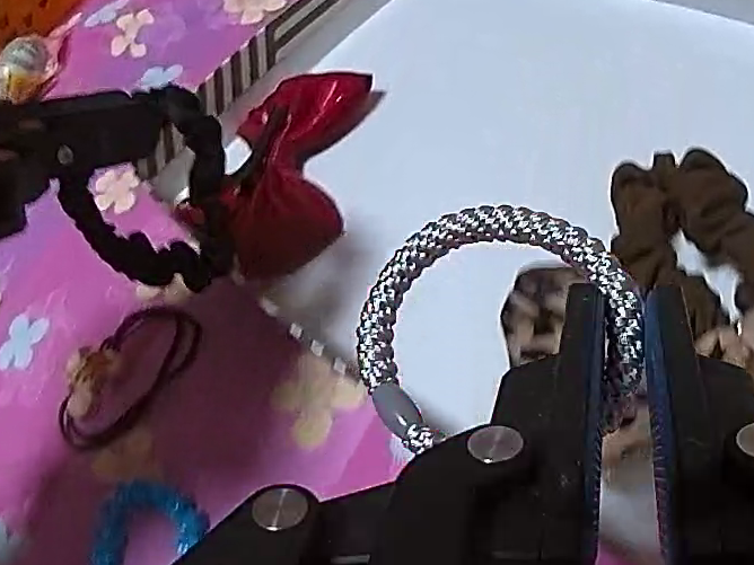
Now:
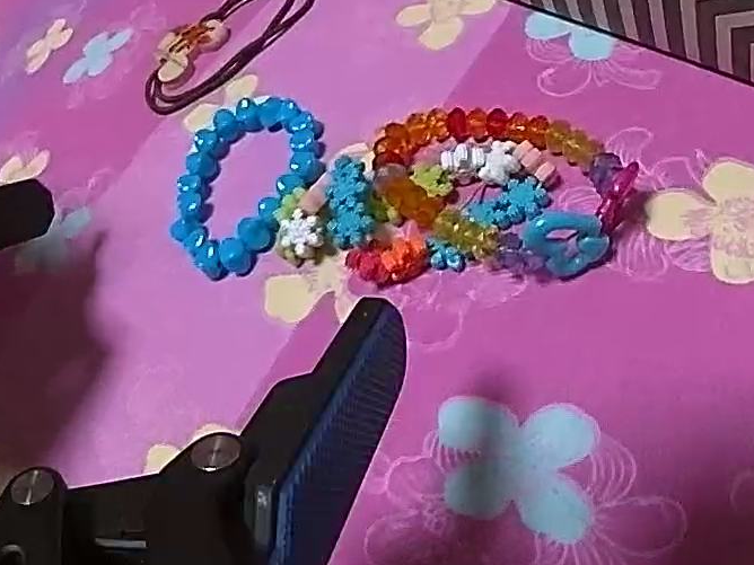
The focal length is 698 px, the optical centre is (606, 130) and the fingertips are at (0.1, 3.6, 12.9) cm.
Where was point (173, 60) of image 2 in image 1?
[79, 391]
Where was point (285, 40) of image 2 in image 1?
[174, 393]
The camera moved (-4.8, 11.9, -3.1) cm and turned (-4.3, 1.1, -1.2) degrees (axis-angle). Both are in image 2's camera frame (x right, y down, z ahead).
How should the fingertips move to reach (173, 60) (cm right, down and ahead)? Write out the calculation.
Same point in image 1: (79, 391)
Lens distortion: too large to triangulate
Depth ~ 25.2 cm
Right of the camera ~ -18.3 cm
Down from the camera ~ -2.9 cm
From the fingertips = (right, down, depth) - fingertips = (-18.3, -2.9, 25.2) - (0.1, 3.6, 12.9) = (-18.4, -6.5, 12.3) cm
Between the fingers? no
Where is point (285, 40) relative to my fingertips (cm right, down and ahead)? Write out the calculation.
Same point in image 1: (174, 393)
Lens distortion: too large to triangulate
Depth ~ 25.7 cm
Right of the camera ~ -12.9 cm
Down from the camera ~ -3.6 cm
From the fingertips = (right, down, depth) - fingertips = (-12.9, -3.6, 25.7) - (0.1, 3.6, 12.9) = (-13.0, -7.2, 12.8) cm
Between the fingers? no
